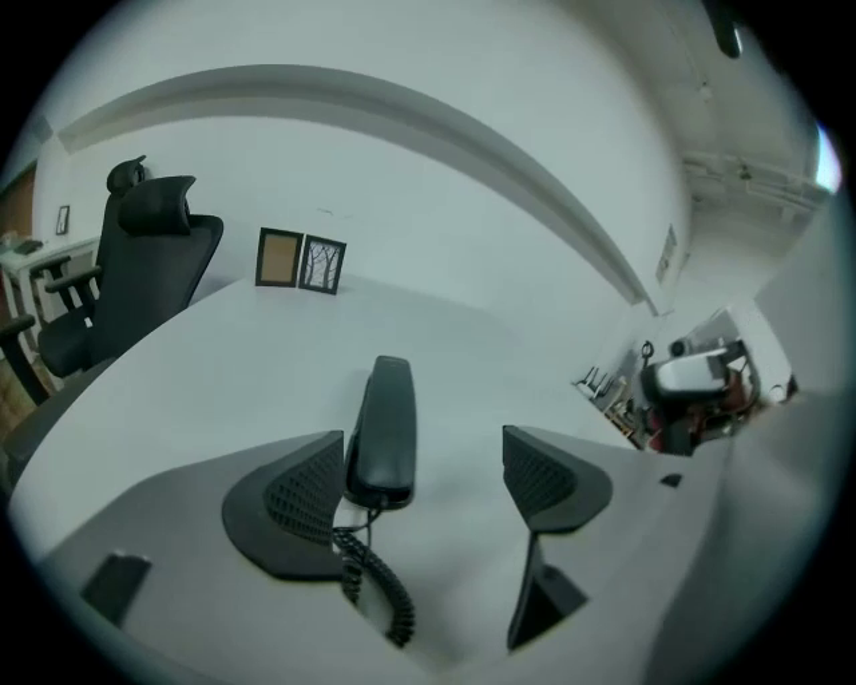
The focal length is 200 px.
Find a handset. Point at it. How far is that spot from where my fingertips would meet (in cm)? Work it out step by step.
Where the fingertips would meet: at (440, 431), depth ≈ 11.0 cm
Handset: at (383, 430), depth ≈ 15.7 cm
Ahead = object depth - fingertip depth = 15.7 - 11.0 = 4.7 cm
Right of the fingertips ≈ -4.4 cm
Down from the fingertips ≈ 2.3 cm
Total distance = √(ahead² + right² + down²) = √(4.7² + (-4.4)² + 2.3²) = 6.8 cm
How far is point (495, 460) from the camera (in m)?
0.224
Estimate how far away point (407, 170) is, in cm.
59.7
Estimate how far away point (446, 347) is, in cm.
46.4
